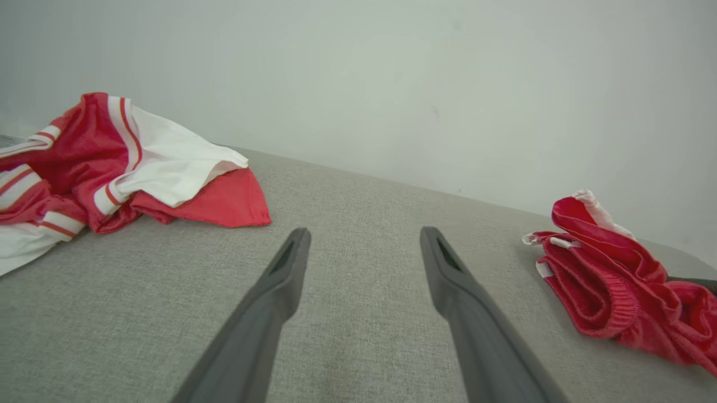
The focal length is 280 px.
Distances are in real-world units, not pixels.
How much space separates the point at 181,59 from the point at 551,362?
2.456 feet

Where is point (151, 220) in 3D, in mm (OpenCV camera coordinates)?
(-174, 23, 231)

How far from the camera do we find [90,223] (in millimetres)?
199

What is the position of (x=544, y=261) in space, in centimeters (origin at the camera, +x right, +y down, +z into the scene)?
(18.5, 6.7, 26.6)

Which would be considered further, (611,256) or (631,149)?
(631,149)

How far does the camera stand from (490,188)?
0.705 meters

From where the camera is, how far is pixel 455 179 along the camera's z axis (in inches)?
27.24

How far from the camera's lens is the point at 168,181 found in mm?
225

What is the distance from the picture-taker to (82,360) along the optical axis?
138 mm

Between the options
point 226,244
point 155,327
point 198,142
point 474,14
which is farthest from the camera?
point 474,14

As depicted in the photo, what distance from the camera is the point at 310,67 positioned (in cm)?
56.7

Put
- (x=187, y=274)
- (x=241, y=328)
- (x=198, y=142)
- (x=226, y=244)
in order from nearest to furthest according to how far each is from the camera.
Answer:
(x=241, y=328) < (x=187, y=274) < (x=226, y=244) < (x=198, y=142)

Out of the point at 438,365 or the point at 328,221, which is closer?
the point at 438,365

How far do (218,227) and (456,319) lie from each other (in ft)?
0.726

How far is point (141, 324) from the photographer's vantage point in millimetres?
160

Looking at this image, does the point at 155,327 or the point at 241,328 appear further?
the point at 155,327

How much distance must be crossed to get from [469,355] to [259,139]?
66.0 centimetres

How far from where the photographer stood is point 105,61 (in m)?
0.566

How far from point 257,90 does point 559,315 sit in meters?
0.625

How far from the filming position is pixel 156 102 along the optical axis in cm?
61.0

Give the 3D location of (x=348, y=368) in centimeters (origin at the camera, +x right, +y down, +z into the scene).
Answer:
(-0.5, 10.4, 16.3)

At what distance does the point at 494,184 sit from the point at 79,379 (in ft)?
2.503

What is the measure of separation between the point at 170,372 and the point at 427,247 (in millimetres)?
156
